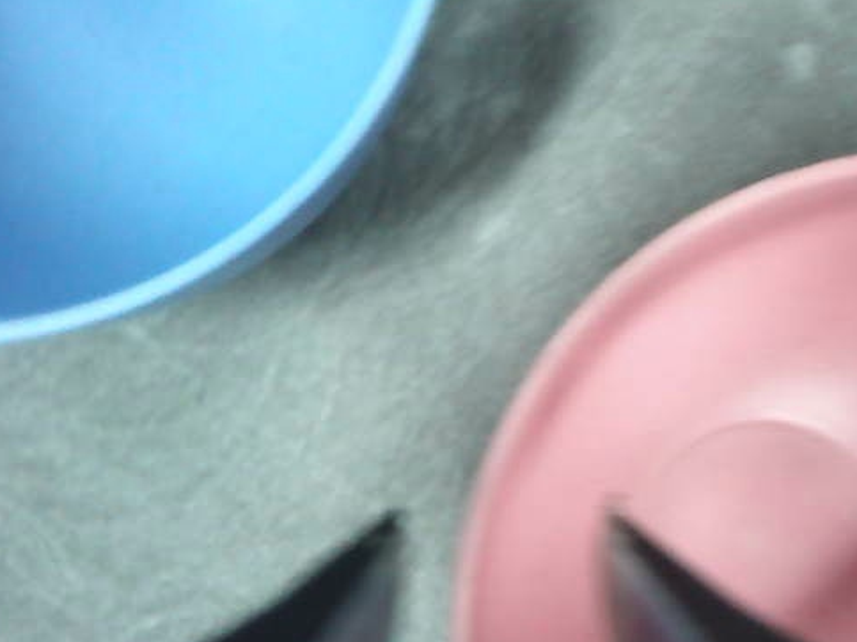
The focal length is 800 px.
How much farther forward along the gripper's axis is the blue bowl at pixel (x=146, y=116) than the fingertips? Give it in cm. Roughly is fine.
roughly 7cm
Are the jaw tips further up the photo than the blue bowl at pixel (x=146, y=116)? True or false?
false
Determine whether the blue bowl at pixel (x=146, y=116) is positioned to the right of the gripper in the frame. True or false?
false
